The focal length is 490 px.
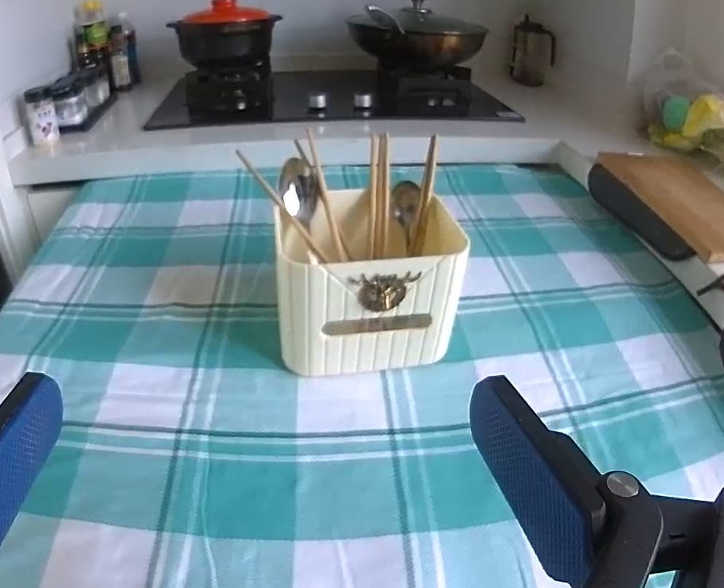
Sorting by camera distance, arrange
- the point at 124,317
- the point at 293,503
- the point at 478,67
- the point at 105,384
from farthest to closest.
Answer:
the point at 478,67
the point at 124,317
the point at 105,384
the point at 293,503

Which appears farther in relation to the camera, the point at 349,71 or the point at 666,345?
the point at 349,71

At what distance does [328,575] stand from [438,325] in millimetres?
232

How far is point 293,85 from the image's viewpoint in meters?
1.07

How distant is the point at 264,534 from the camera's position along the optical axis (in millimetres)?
320

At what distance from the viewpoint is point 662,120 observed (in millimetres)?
849

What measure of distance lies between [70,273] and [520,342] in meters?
0.54

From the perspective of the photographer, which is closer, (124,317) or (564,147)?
(124,317)

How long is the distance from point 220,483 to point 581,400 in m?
0.34

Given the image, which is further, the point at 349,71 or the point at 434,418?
the point at 349,71

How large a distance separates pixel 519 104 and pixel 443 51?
0.780ft

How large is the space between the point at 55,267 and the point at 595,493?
0.65 metres

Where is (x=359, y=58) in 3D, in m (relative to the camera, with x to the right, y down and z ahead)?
(0.013, -0.640, 1.238)

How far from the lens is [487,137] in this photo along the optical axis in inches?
32.80

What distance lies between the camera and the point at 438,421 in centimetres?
41.6

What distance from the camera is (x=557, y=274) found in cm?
60.1

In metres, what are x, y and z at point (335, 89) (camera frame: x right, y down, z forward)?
(-0.049, -0.456, 1.032)

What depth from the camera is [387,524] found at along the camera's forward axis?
334 mm

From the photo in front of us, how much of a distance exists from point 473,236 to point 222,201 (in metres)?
0.38

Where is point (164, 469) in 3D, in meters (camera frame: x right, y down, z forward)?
(-0.150, 0.144, 0.351)

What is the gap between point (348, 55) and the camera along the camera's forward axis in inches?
48.62

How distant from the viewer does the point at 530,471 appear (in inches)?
3.58

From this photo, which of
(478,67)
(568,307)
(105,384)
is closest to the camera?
(105,384)
